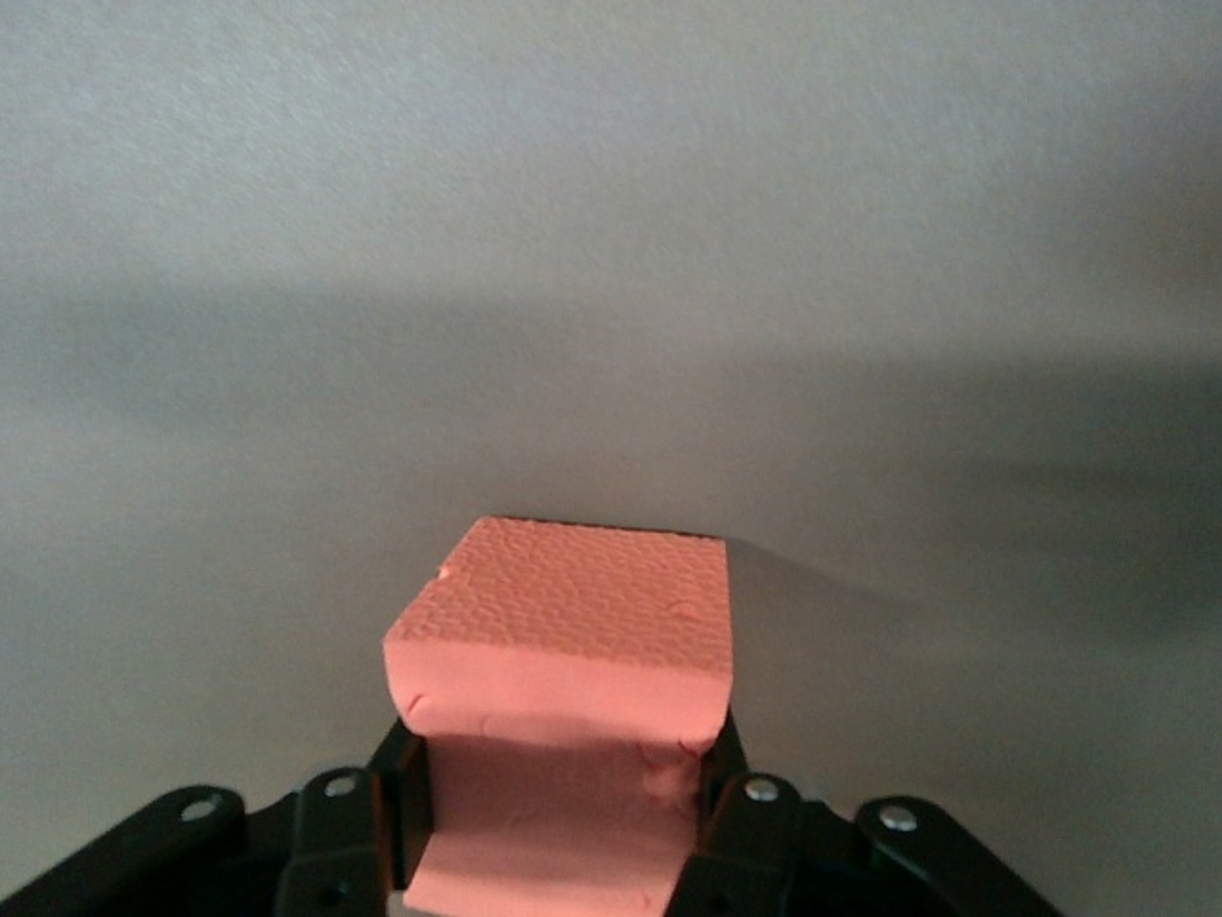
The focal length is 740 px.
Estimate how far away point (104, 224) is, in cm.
16.9
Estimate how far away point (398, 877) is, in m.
0.122
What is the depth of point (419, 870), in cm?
14.2
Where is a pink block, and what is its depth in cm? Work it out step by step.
Position in the image: (558, 667)
Endpoints: (403, 717), (722, 717)
Size in the image = 722 - 403 = 319 px
Actual size ≈ 5.7 cm
Depth = focal length × actual size / size in the image = 740 × 5.7 / 319 = 13.2 cm
